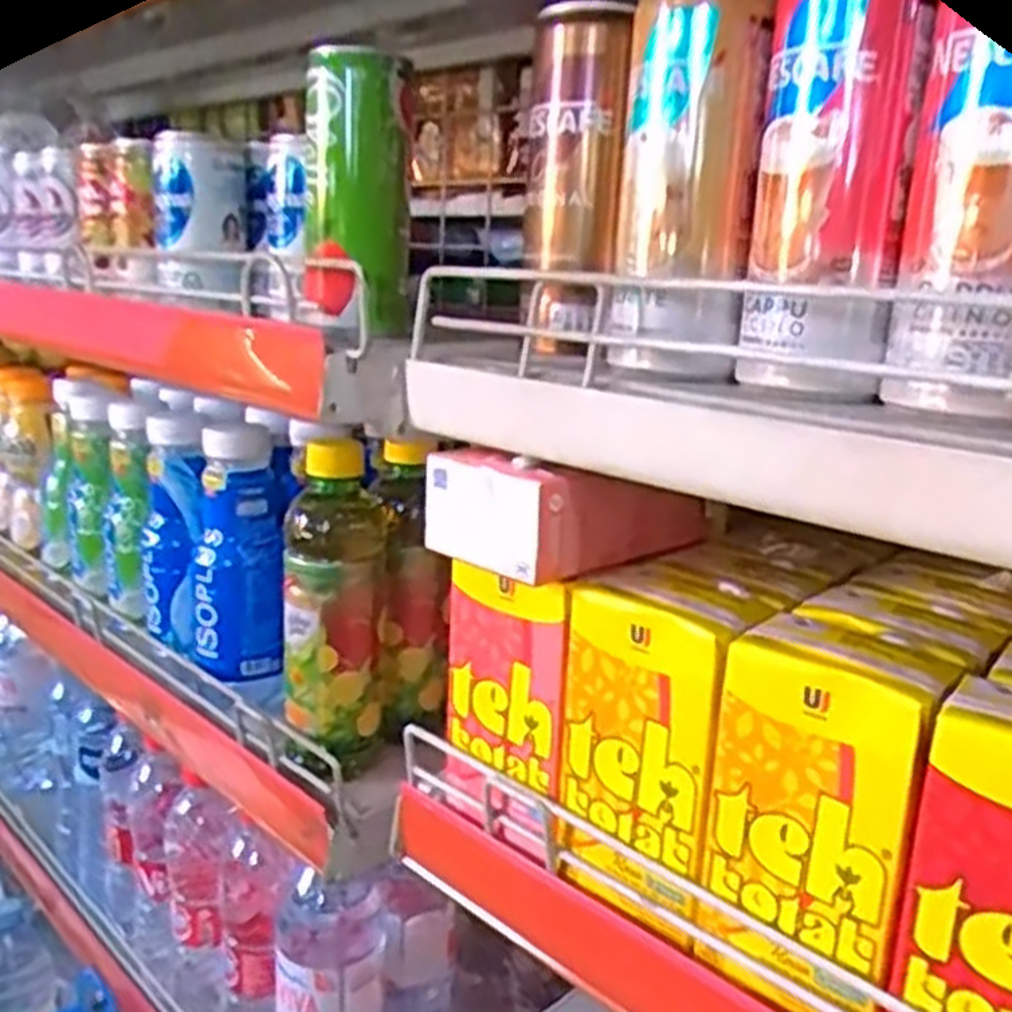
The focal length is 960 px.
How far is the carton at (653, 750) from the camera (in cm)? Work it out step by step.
Opposite edges: (680, 554), (592, 894)
Actual size ≈ 13.4 cm
Apparent size = √((680 - 592)² + (894 - 554)²) = 351 px
Distance = focal length × actual size / apparent size = 960 × 13.4 / 351 = 36.6 cm
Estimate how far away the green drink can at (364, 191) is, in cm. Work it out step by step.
Opposite edges: (371, 46), (371, 336)
Actual size ≈ 13.9 cm
Apparent size = 336 - 46 = 290 px
Distance = focal length × actual size / apparent size = 960 × 13.9 / 290 = 46.0 cm
